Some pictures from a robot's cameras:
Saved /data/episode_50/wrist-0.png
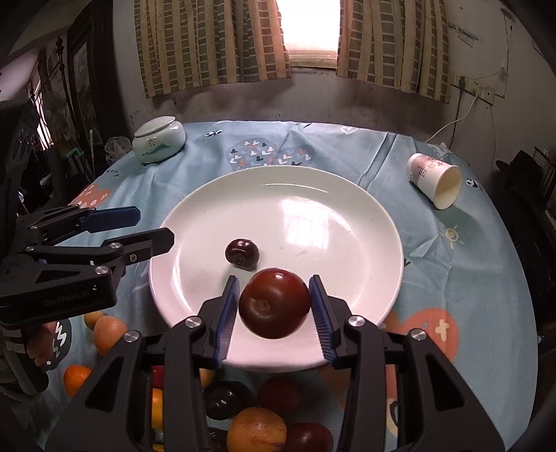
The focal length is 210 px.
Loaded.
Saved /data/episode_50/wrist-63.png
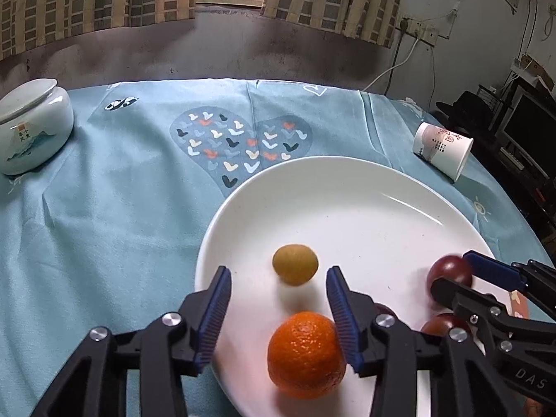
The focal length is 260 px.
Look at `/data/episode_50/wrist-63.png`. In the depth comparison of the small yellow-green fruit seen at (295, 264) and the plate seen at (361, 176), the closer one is the small yellow-green fruit.
